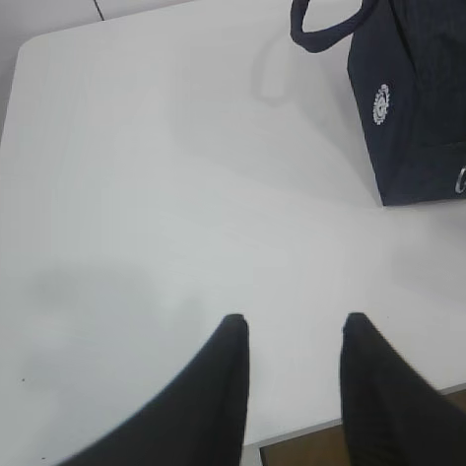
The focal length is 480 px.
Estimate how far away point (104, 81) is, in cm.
59.7
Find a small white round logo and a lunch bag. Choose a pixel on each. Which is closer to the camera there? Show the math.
Small white round logo: pixel (381, 99), depth ≈ 42.8 cm
Lunch bag: pixel (447, 74), depth ≈ 34.6 cm
Comparison: 34.6 < 42.8
Closer to the camera: lunch bag
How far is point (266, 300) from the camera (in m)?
0.400
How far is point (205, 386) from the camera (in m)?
0.084
